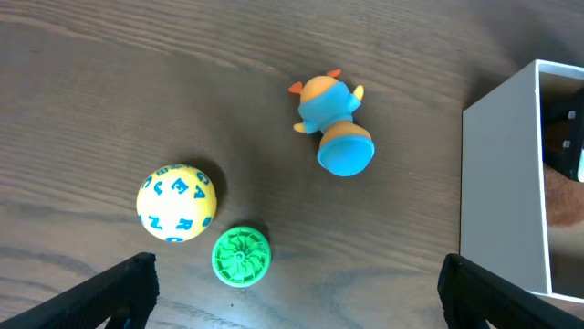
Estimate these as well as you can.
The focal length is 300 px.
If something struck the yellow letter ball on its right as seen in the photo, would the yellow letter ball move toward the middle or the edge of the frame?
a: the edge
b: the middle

a

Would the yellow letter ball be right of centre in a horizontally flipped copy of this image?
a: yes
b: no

a

